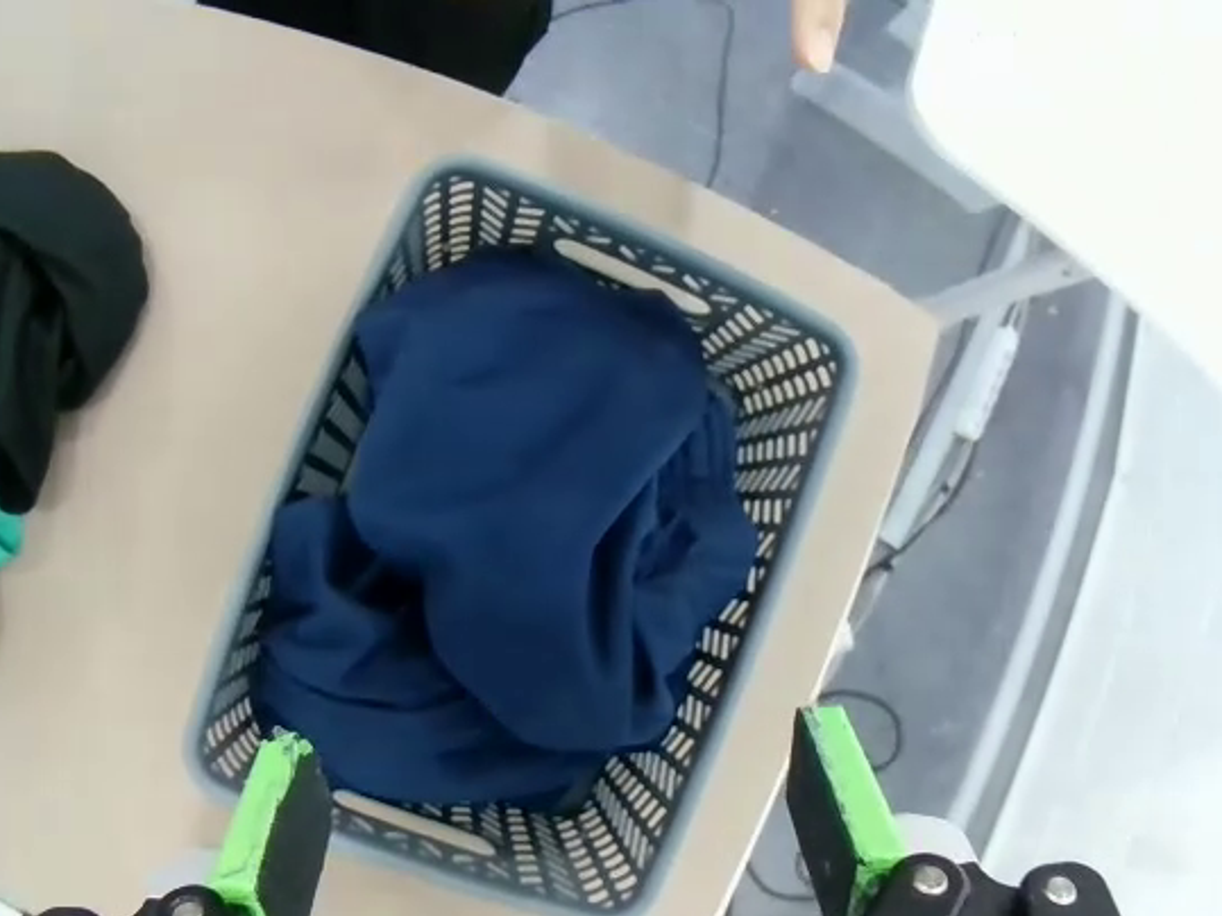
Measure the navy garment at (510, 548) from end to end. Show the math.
Physical span ≈ 24.2 cm
Edge pixels: (407, 799), (615, 294)
Span in the image = √((615 - 407)² + (799 - 294)²) = 546 px
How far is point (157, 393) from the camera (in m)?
0.43
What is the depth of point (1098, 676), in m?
1.34
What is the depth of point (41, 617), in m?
0.42
